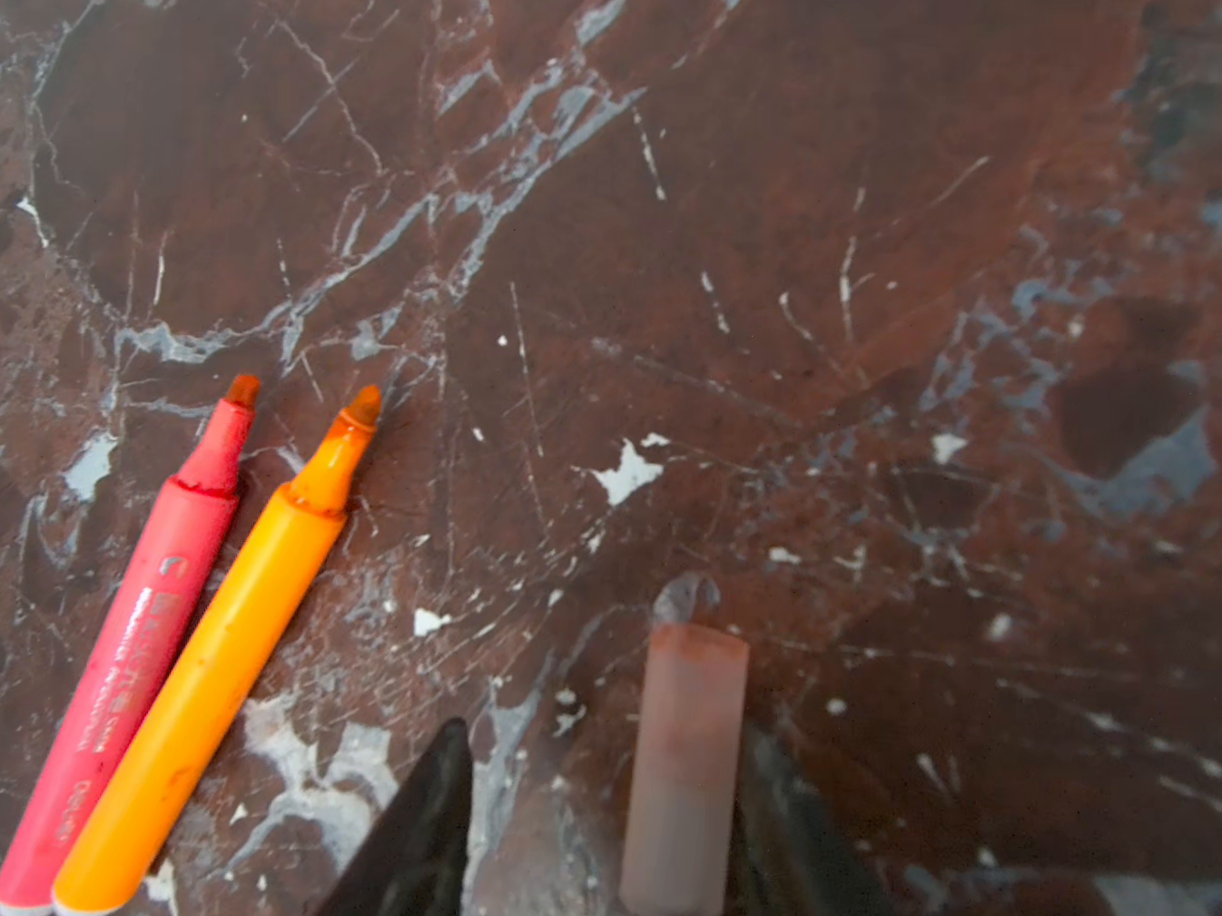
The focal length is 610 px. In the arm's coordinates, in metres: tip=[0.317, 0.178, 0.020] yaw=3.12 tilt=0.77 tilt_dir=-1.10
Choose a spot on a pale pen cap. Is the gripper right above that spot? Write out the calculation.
Pale pen cap: pixel (684, 773)
Spot straight below the gripper: (617, 725)
Gap right in the image ≈ 0.013 m
Gap up in the image ≈ -0.004 m
Image right, in the arm's axes = (cos(yaw), sin(yaw)) = (cos(3.12), sin(3.12)) = (-1.000, 0.022)
Image up, in the arm's axes = (-sin(yaw), cos(yaw)) = (-0.022, -1.000)
Move = gap right × image right + gap up × image up = 0.013 × (-1.000, 0.022) + (-0.004) × (-0.022, -1.000) = (-0.013, 0.004) m
New position = tip + move = (0.317, 0.178) + (-0.013, 0.004) = (0.304, 0.182) m
Length of the move = √((-0.013)² + 0.004²) = 0.014 m
Lined up (within 0.02 m)? 0.014 < 0.02, so yes
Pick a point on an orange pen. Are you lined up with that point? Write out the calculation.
Orange pen: pixel (228, 650)
Spot straight below the gripper: (617, 725)
Gap right in the image ≈ -0.081 m
Gap up in the image ≈ 0.008 m
Image right, in the arm's axes = (cos(yaw), sin(yaw)) = (cos(3.12), sin(3.12)) = (-1.000, 0.022)
Image up, in the arm's axes = (-sin(yaw), cos(yaw)) = (-0.022, -1.000)
Move = gap right × image right + gap up × image up = -0.081 × (-1.000, 0.022) + 0.008 × (-0.022, -1.000) = (0.081, -0.010) m
New position = tip + move = (0.317, 0.178) + (0.081, -0.010) = (0.398, 0.168) m
Length of the move = √(0.081² + (-0.010)²) = 0.082 m
Lined up (within 0.02 m)? 0.082 ≥ 0.02, so no
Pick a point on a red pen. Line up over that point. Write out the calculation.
Red pen: pixel (142, 641)
Spot straight below the gripper: (617, 725)
Gap right in the image ≈ -0.109 m
Gap up in the image ≈ 0.009 m
Image right, in the arm's axes = (cos(yaw), sin(yaw)) = (cos(3.12), sin(3.12)) = (-1.000, 0.022)
Image up, in the arm's axes = (-sin(yaw), cos(yaw)) = (-0.022, -1.000)
Move = gap right × image right + gap up × image up = -0.109 × (-1.000, 0.022) + 0.009 × (-0.022, -1.000) = (0.109, -0.011) m
New position = tip + move = (0.317, 0.178) + (0.109, -0.011) = (0.426, 0.167) m
Length of the move = √(0.109² + (-0.011)²) = 0.110 m
Lined up before moving (within 0.02 m)? 0.110 ≥ 0.02, so no
